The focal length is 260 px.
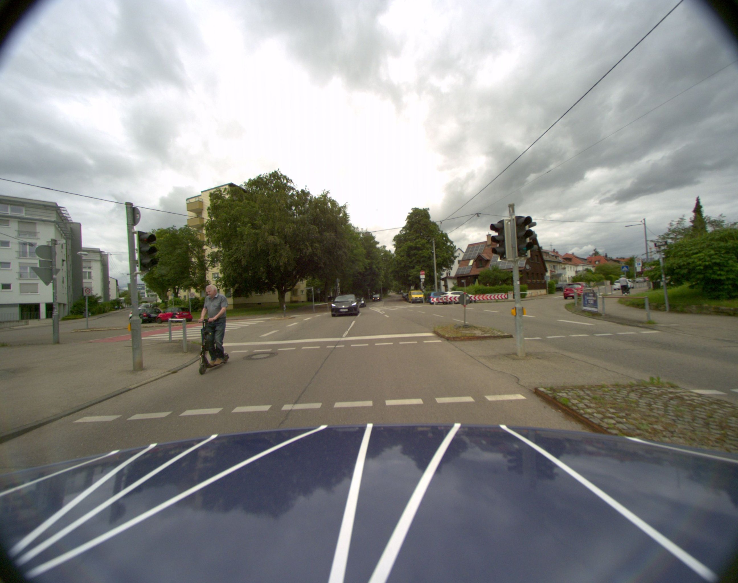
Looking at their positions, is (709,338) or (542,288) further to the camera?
(542,288)

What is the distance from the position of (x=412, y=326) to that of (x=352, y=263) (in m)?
30.3

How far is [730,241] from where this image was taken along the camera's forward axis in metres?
9.12

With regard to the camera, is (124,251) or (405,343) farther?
(405,343)

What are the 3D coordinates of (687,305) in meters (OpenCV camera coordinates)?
(12.34, 0.45, 10.08)

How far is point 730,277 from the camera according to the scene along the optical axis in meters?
8.99

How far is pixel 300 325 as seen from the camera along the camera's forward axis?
14070mm

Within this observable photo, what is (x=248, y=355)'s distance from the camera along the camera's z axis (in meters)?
7.58

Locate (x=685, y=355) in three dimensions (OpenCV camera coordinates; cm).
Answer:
(721, 141, 594)

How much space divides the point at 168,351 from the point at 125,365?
5.51ft

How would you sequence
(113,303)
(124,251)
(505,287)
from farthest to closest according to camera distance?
(113,303) → (505,287) → (124,251)

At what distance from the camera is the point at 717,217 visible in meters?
24.2

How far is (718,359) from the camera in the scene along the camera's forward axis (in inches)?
218

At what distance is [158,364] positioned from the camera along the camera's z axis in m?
6.63

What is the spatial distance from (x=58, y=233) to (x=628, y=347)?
6255 centimetres

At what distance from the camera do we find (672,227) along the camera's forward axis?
2593cm

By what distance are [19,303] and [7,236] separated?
352 inches

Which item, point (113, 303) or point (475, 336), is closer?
point (475, 336)

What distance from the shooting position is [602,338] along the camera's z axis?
808 cm

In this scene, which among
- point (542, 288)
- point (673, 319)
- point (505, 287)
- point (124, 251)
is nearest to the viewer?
point (124, 251)

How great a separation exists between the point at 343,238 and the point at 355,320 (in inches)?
838

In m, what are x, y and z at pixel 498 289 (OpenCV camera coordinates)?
(16.68, -0.68, 33.83)

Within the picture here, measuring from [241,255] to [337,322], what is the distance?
17909 millimetres
